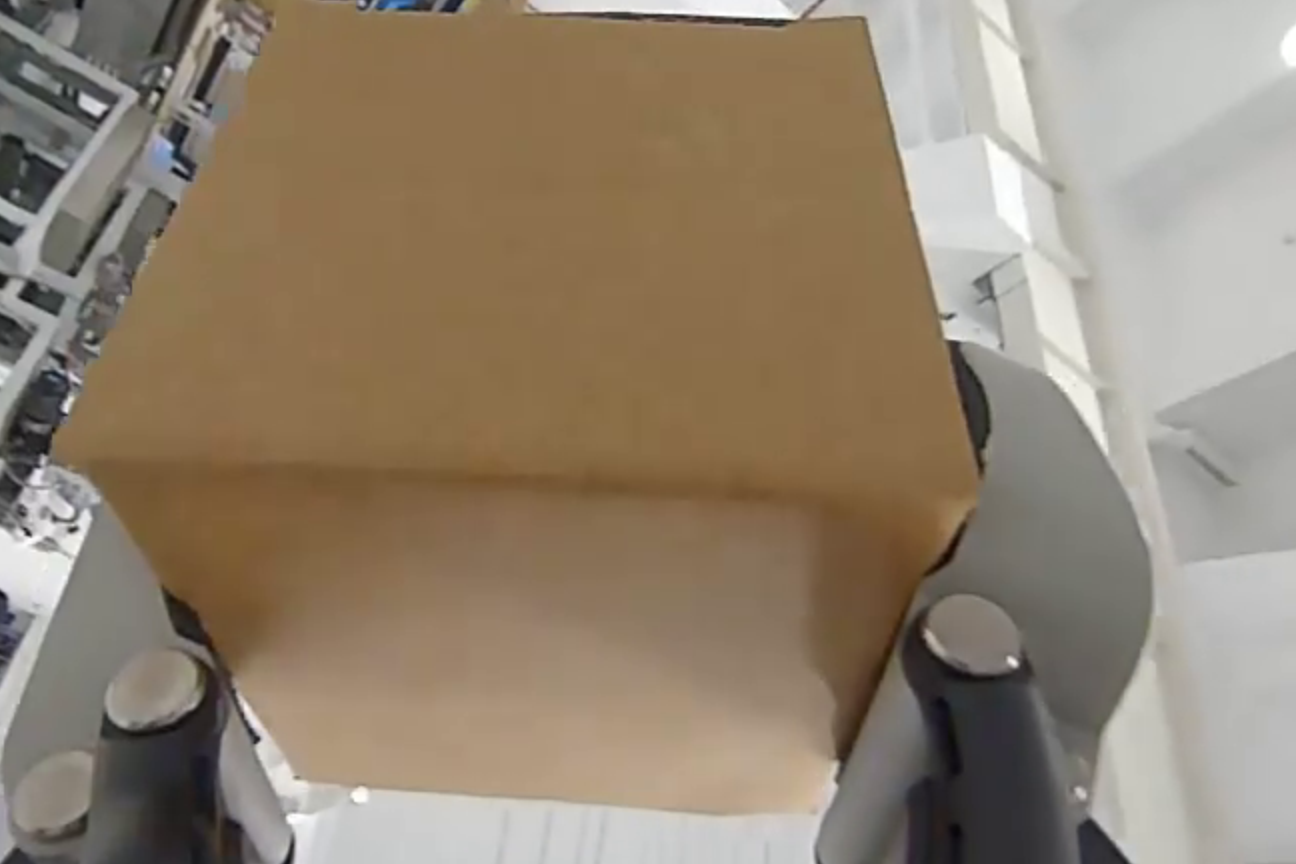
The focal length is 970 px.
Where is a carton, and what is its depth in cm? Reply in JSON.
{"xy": [521, 303], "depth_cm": 9.0}
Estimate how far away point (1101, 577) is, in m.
0.093
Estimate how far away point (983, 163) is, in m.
4.916
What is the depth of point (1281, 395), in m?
4.273
